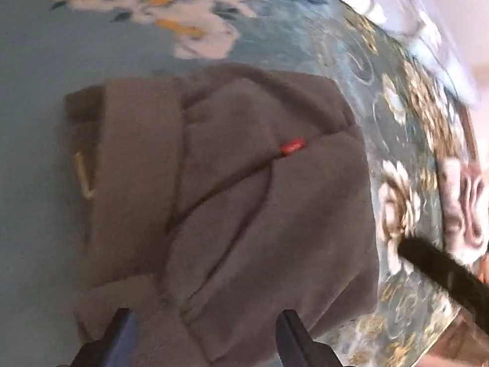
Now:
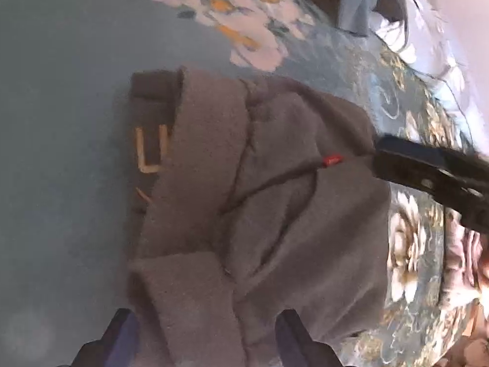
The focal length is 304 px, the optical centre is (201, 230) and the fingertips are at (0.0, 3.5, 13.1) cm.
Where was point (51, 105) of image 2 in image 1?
out of view
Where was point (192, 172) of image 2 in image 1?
[126, 193]
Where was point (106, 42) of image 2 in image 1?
[40, 65]
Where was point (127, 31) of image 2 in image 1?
[60, 48]
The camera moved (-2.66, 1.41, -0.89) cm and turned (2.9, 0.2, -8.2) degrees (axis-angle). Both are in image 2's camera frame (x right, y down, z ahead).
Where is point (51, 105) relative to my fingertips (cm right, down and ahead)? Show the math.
In image 1: out of view, so can't triangulate
Depth by eye ~ 16.0 cm
Right of the camera ~ -9.3 cm
Down from the camera ~ -7.7 cm
From the fingertips = (right, down, depth) - fingertips = (-9.3, -7.7, 16.0) - (0.0, 3.5, 13.1) = (-9.3, -11.2, 2.9) cm
Would the fingertips close on that exact spot? no
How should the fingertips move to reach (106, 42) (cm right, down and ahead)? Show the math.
In image 1: (40, 65)
Lens distortion: too large to triangulate
Depth by eye ~ 17.3 cm
Right of the camera ~ -6.5 cm
Down from the camera ~ -13.0 cm
From the fingertips = (right, down, depth) - fingertips = (-6.5, -13.0, 17.3) - (0.0, 3.5, 13.1) = (-6.5, -16.5, 4.2) cm
Would the fingertips close on that exact spot? no
